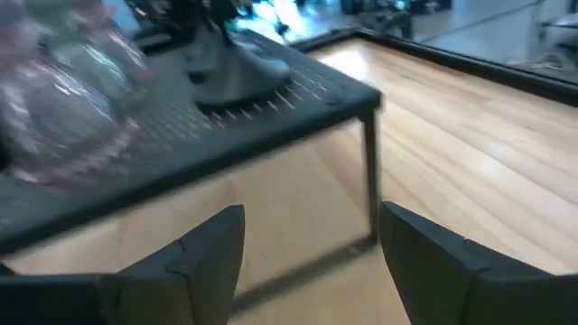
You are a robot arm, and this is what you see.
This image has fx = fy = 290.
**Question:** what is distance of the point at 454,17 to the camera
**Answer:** The point at 454,17 lies at roughly 127.0 inches from the camera.

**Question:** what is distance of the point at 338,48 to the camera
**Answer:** The point at 338,48 lies at roughly 25.3 inches from the camera.

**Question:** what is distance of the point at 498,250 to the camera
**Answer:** The point at 498,250 lies at roughly 8.2 inches from the camera.

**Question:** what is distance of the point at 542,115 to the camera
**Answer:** The point at 542,115 lies at roughly 12.4 inches from the camera.

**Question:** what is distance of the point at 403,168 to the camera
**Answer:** The point at 403,168 lies at roughly 11.6 inches from the camera.

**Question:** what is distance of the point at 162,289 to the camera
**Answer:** The point at 162,289 lies at roughly 1.8 inches from the camera.

